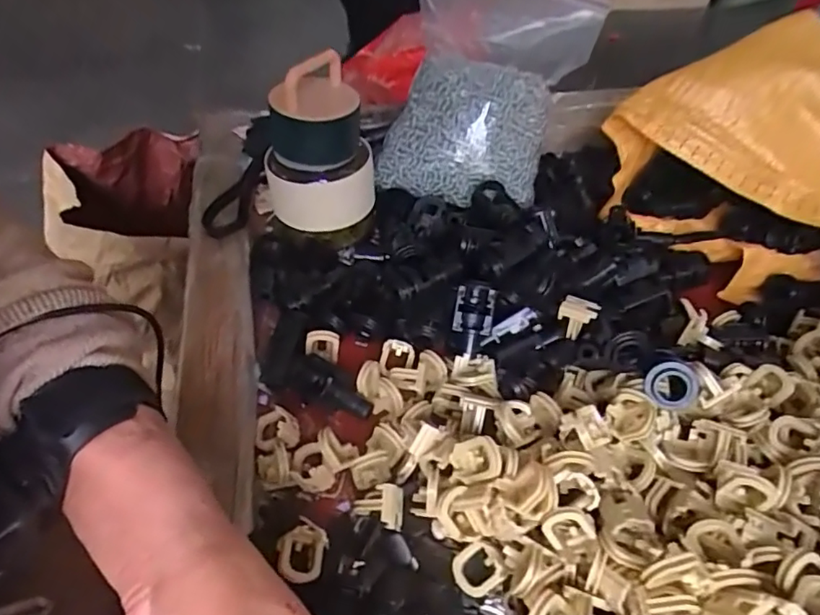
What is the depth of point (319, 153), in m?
0.371
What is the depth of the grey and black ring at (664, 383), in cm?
31.0
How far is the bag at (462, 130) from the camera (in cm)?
46.0
